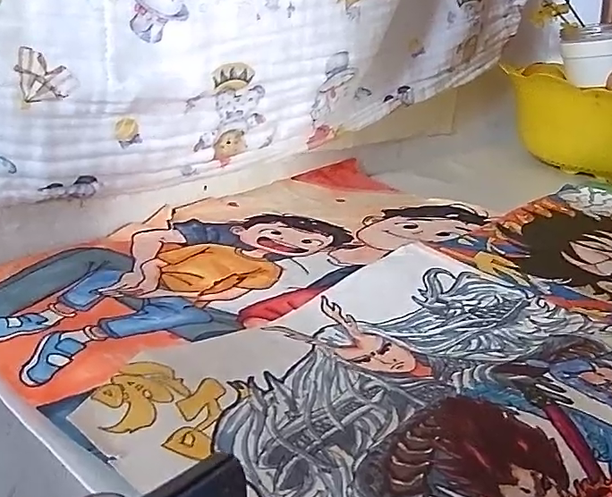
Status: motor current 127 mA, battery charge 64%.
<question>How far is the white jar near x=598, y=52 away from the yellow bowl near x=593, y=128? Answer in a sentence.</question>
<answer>The direct distance between the white jar near x=598, y=52 and the yellow bowl near x=593, y=128 works out to 7.9 cm.</answer>
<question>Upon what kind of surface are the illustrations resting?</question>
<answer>A flat, pale surface.</answer>
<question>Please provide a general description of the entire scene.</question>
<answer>Several colourful, cartoon-style drawings of characters lie overlapping on a pale surface. A white cloth printed with small figures hangs above them. A yellow bowl with a scalloped rim and a white jar stand at the upper right.</answer>
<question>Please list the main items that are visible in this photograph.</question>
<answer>Colourful drawings, a patterned white cloth, a yellow bowl and a white jar.</answer>
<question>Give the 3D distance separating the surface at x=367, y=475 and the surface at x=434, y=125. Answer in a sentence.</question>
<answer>The surface at x=367, y=475 and the surface at x=434, y=125 are 51.1 cm apart.</answer>
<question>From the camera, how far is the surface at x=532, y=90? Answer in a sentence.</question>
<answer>Seen from the camera, the surface at x=532, y=90 lies at a depth of 62.3 cm.</answer>
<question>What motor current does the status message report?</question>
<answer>127 mA</answer>
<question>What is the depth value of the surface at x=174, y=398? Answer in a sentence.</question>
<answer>The surface at x=174, y=398 appears at a camera distance of 23.8 cm.</answer>
